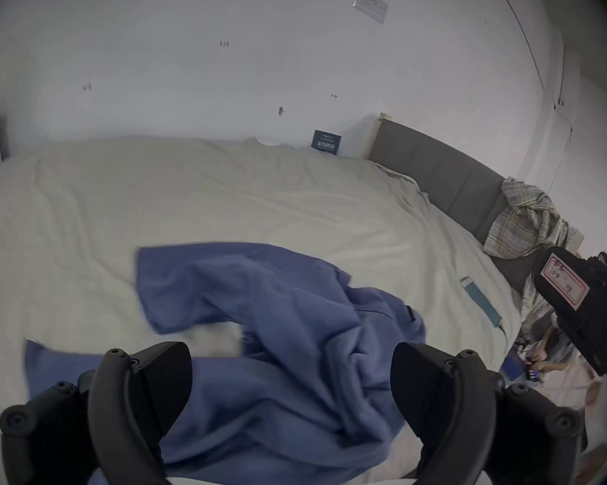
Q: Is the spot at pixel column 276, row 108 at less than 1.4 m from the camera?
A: yes
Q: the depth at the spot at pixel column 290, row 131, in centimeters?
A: approximately 105.7 cm
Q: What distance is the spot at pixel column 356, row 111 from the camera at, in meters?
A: approximately 1.103 m
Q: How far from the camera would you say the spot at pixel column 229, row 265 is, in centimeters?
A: approximately 26.8 cm
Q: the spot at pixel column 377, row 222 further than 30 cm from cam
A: yes
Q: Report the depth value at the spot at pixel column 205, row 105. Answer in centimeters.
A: approximately 79.7 cm
